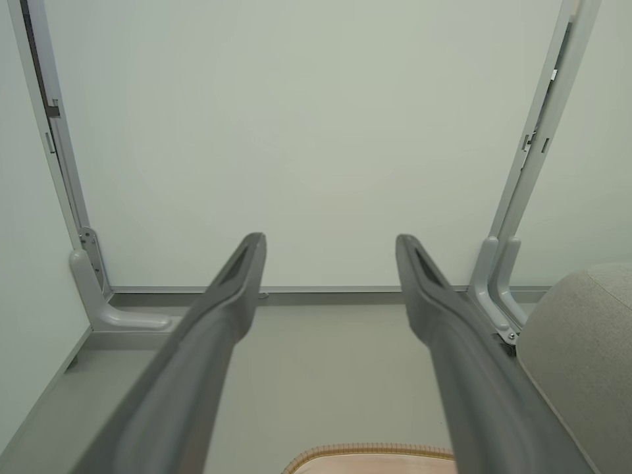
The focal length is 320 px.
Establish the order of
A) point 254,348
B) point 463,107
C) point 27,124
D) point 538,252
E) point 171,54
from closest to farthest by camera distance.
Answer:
point 27,124
point 171,54
point 463,107
point 254,348
point 538,252

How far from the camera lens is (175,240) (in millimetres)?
734

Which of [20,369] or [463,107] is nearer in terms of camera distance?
[20,369]

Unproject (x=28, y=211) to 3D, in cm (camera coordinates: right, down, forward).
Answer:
(-43.1, -3.8, 47.6)

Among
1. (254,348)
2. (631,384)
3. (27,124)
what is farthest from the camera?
(254,348)

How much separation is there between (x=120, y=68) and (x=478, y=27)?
0.669 meters

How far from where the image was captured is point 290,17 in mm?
552

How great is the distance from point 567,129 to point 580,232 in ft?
1.013

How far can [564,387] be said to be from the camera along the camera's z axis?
0.507m

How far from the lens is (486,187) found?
2.474ft

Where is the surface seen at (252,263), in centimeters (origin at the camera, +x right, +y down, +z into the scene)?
(-1.8, 0.8, 9.2)

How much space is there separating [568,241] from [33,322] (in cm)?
119.6

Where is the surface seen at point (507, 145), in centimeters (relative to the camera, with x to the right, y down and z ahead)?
(43.4, -20.6, 71.0)

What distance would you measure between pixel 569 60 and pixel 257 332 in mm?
917

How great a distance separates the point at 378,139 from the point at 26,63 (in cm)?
60.2

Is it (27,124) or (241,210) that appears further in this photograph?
(241,210)

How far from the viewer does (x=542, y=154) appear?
72.6 cm

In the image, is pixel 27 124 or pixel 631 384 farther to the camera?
pixel 27 124

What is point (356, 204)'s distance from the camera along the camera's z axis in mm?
738

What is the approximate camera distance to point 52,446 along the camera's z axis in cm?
53.6

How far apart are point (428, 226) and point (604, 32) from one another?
539mm

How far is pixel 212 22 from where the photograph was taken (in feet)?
1.779

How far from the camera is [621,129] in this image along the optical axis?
2.343 feet
